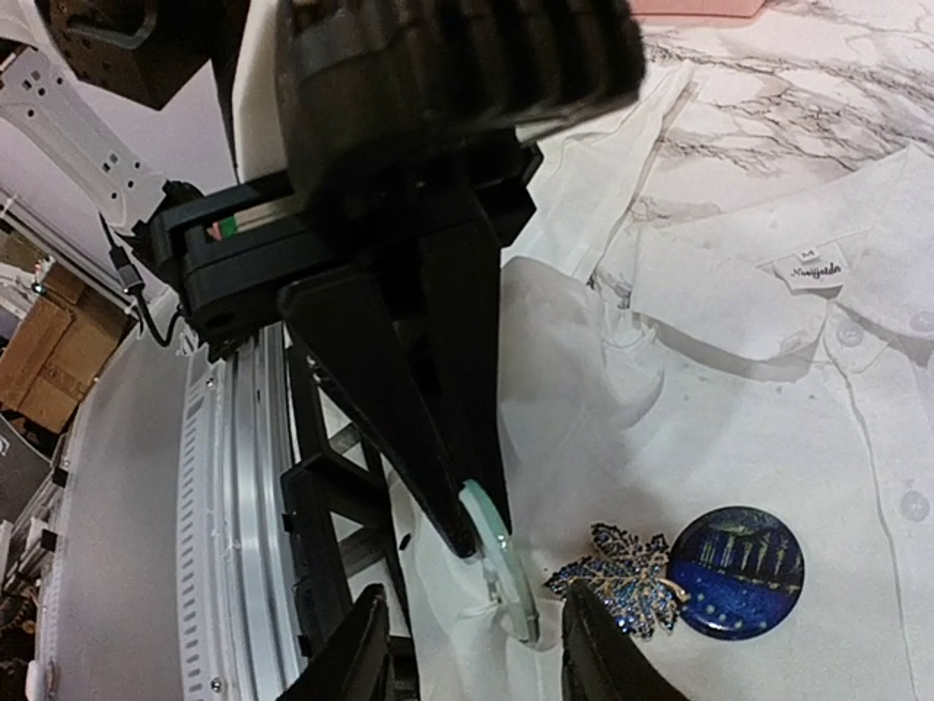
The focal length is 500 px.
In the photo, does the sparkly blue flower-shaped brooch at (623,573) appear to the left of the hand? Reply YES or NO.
NO.
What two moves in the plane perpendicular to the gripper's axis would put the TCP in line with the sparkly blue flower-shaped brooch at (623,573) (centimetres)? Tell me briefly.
You'd move 4.8 cm to the right and 3.8 cm down.
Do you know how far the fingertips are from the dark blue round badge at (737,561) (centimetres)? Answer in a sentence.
The distance from the fingertips to the dark blue round badge at (737,561) is 9.3 cm.
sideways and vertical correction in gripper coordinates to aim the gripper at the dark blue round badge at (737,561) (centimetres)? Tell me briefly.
Shift 8.3 cm to the right and 2.9 cm down.
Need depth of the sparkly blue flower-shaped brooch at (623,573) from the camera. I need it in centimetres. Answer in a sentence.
In camera coordinates, the sparkly blue flower-shaped brooch at (623,573) has a depth of 14.3 cm.
